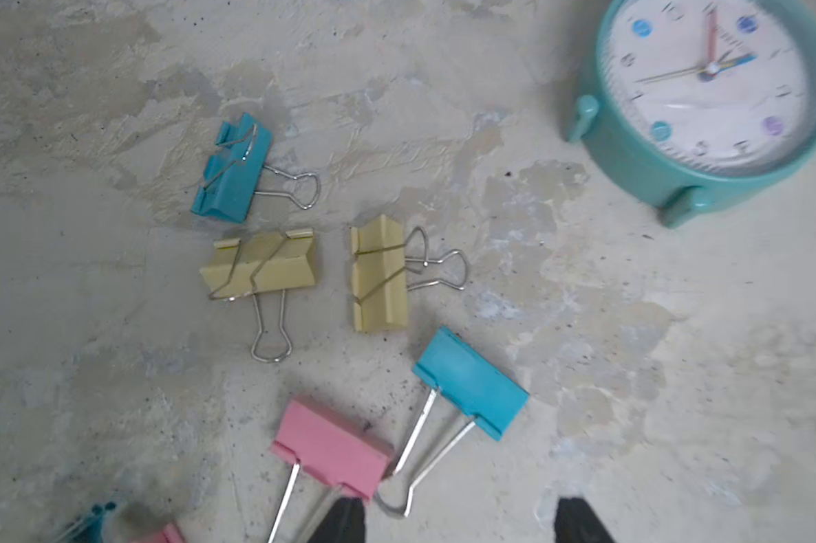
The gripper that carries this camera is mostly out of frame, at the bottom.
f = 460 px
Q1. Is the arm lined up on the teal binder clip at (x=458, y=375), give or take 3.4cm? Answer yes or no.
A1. No.

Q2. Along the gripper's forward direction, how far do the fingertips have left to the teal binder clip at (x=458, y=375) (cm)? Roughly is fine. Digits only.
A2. 10

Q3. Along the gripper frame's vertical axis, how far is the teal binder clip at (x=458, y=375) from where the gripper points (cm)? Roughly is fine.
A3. down by 5

